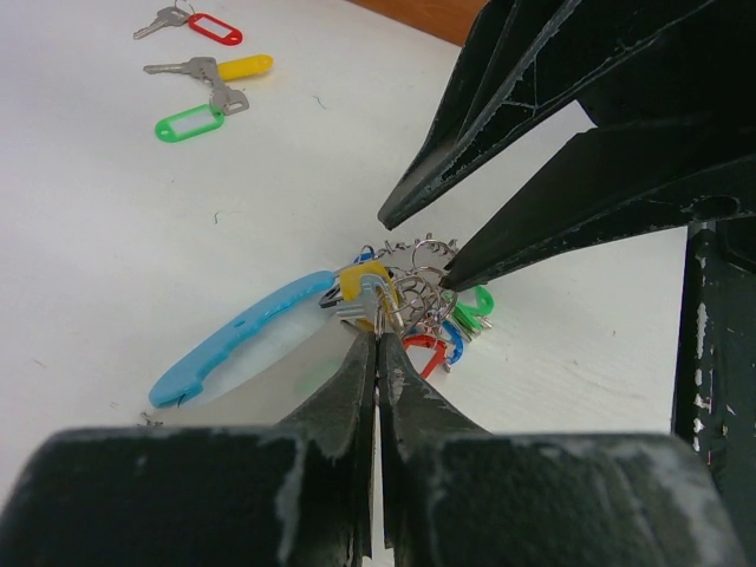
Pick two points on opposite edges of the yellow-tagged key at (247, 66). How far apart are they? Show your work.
Physical size ≈ 4.2 cm
Endpoints: (219, 73), (272, 61)
Size in the image = √((272 − 219)² + (73 − 61)²) = 54 px
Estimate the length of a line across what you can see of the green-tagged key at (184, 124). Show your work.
Physical size ≈ 4.7 cm
Endpoints: (156, 134), (221, 113)
Size in the image = √((221 − 156)² + (134 − 113)²) = 68 px
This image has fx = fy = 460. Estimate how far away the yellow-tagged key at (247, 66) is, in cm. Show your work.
Depth = focal length × physical size / size in the image = 460 × 4.2 / 54 = 35.8 cm
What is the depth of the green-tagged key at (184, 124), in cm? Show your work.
Depth = focal length × physical size / size in the image = 460 × 4.7 / 68 = 31.8 cm
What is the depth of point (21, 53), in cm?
32.9
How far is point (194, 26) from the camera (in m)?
0.377
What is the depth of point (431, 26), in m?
0.429
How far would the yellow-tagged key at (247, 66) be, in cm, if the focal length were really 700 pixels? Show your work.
Depth = focal length × physical size / size in the image = 700 × 4.2 / 54 = 54.4 cm
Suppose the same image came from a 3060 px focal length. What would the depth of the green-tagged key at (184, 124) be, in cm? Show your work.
Depth = focal length × physical size / size in the image = 3060 × 4.7 / 68 = 211.5 cm
